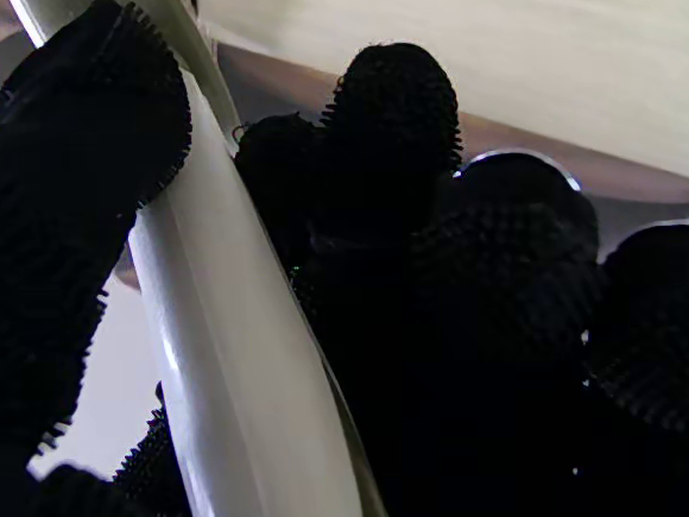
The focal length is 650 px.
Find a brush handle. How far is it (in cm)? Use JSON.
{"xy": [259, 435], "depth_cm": 7.8}
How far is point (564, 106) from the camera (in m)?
0.378
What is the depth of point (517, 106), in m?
0.408
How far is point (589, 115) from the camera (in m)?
0.374
